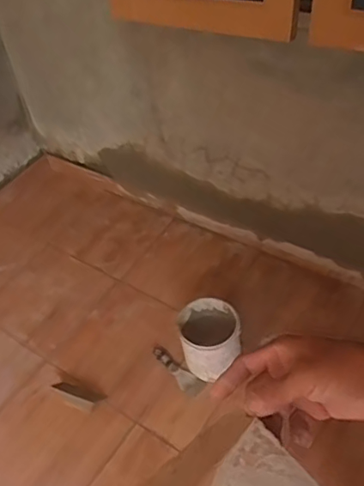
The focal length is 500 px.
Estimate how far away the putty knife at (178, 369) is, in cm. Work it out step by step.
Edges: (153, 349), (202, 390)
Actual span across the line of sight ≈ 20.5 cm
Span in pixels = √((202 − 153)² + (390 − 349)²) = 64 px
Depth = focal length × actual span ÷ span in pixels = 500 × 20.5 ÷ 64 = 160.2 cm
